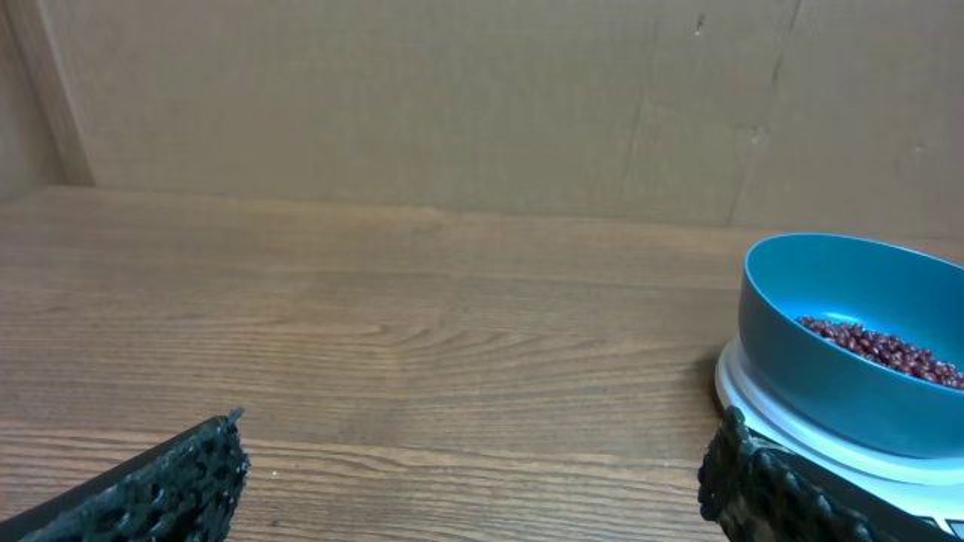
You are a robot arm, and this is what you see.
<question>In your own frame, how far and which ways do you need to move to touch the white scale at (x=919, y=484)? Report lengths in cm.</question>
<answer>right 23.7, then down 14.7, then forward 11.6</answer>
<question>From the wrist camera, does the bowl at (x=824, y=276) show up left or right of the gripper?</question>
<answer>right</answer>
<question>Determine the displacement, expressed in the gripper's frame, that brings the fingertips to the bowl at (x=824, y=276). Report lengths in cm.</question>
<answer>right 25.4, then down 8.9, then forward 25.3</answer>
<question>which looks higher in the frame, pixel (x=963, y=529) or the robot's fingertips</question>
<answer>the robot's fingertips</answer>
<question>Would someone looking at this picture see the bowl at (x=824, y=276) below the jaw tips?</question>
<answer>no</answer>
